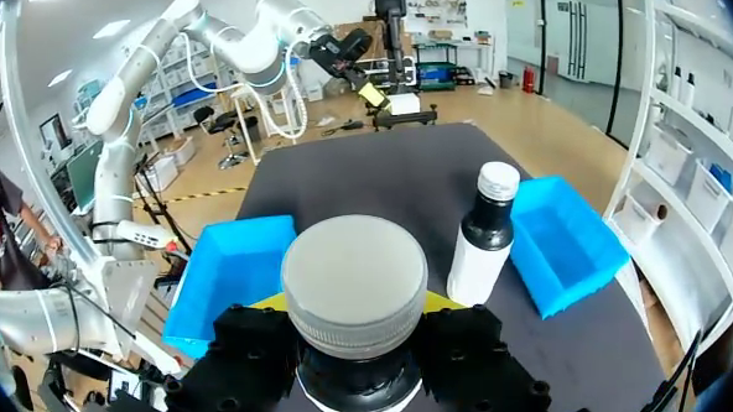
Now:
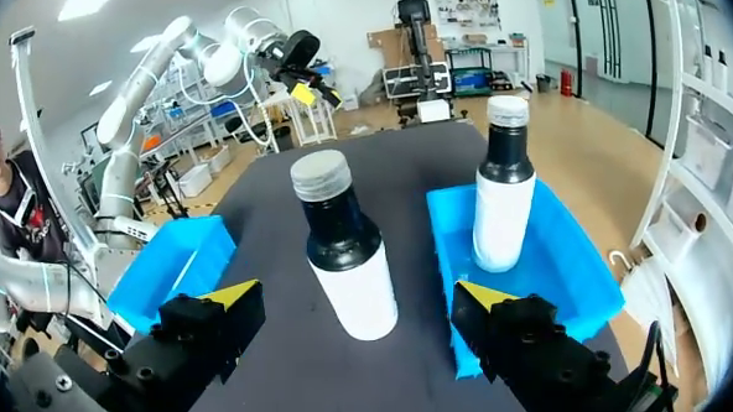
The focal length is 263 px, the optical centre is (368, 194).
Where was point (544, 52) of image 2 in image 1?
[507, 50]
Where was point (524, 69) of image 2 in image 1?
[487, 66]
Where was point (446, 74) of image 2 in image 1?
[412, 68]
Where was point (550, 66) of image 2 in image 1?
[512, 63]
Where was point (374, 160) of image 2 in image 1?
[403, 155]
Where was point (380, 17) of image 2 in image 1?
[349, 10]
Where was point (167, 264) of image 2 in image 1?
[214, 273]
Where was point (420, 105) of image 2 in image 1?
[390, 98]
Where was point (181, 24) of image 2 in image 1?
[188, 1]
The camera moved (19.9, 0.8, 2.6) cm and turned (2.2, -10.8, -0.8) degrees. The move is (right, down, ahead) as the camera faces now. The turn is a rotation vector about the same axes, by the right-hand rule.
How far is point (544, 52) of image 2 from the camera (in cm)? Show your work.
In image 1: (507, 50)
Lens distortion: too large to triangulate
Estimated depth: about 349.9 cm
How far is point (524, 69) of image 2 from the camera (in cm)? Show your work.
In image 1: (487, 66)
Lens distortion: too large to triangulate
Estimated depth: about 362.2 cm
